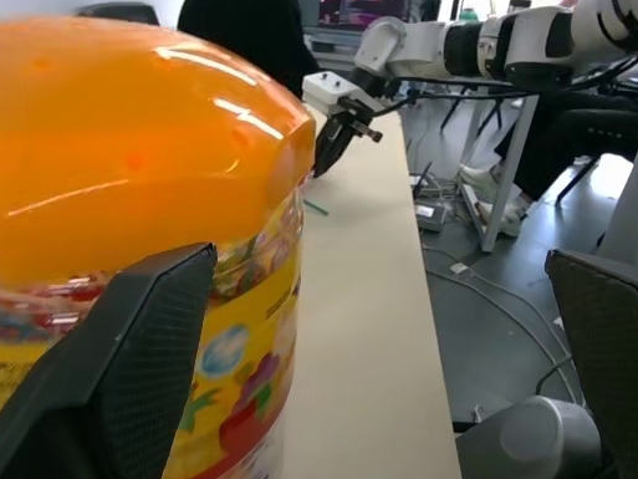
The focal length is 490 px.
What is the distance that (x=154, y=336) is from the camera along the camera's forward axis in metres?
0.071

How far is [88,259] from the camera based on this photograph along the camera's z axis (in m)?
0.108

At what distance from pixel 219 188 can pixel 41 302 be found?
0.155 ft

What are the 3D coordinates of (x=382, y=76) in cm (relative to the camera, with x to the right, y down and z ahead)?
(7.2, -18.8, 55.8)

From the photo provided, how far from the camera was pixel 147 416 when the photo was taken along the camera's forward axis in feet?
0.228

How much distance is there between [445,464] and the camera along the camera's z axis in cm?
28.2

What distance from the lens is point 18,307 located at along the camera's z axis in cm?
11.1

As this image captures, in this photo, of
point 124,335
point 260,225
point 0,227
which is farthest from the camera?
point 260,225

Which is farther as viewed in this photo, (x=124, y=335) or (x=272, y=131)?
(x=272, y=131)

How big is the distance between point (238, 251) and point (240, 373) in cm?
4.8

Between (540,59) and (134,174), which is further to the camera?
(540,59)

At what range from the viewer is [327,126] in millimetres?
571

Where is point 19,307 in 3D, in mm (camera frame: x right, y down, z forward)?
(-66, 15, 111)

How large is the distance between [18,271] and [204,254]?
0.042 metres

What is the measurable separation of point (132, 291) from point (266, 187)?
7.2 cm

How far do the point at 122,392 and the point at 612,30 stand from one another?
1.455 feet

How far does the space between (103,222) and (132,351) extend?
1.98 inches

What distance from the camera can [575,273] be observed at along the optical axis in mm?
89

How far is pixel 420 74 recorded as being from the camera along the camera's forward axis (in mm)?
533

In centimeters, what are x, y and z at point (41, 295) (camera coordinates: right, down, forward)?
(-6.1, 1.2, 11.0)

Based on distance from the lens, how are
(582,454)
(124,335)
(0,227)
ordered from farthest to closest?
(582,454)
(0,227)
(124,335)

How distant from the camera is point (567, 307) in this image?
91mm

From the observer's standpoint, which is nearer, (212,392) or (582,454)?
(212,392)
